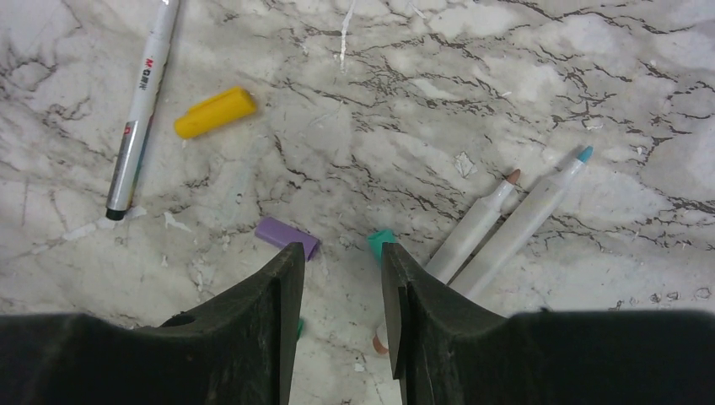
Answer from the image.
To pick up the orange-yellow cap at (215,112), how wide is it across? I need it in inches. 0.6
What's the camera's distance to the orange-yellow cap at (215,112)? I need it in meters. 0.175
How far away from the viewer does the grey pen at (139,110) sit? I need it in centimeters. 18.1
